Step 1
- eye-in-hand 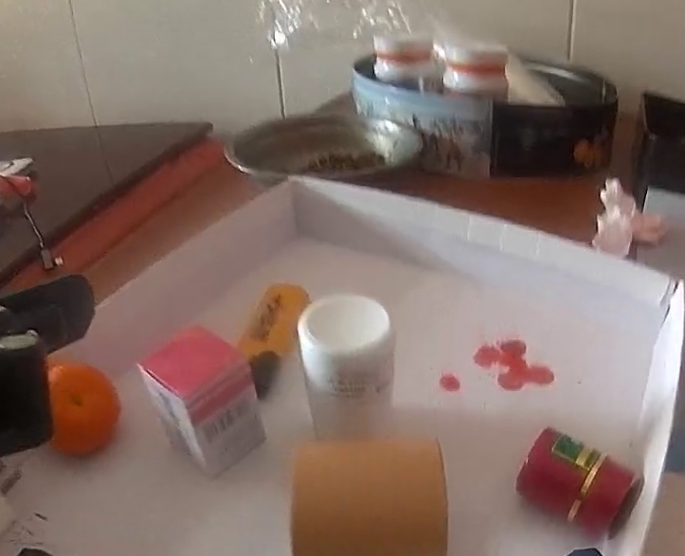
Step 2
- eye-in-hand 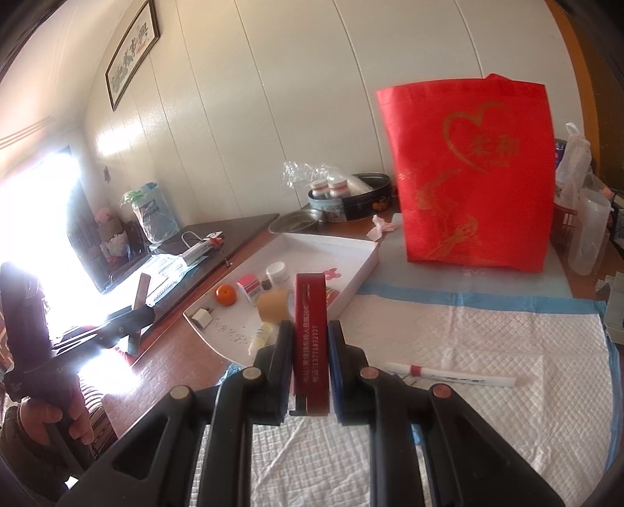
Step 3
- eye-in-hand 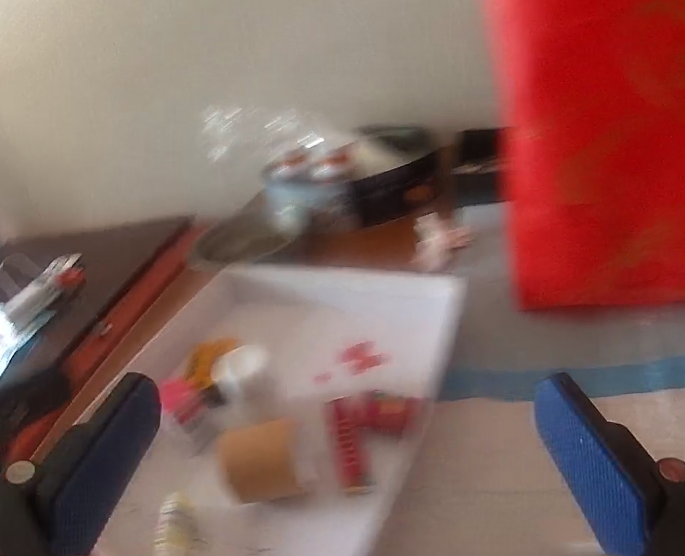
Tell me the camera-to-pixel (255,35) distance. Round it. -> 71cm.
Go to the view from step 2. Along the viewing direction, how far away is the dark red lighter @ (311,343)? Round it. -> 11cm.
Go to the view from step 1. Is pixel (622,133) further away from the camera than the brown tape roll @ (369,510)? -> Yes.
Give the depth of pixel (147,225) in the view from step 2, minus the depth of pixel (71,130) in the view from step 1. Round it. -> 51cm.
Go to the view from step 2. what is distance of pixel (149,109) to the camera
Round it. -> 110cm.
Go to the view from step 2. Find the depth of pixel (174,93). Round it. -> 94cm.
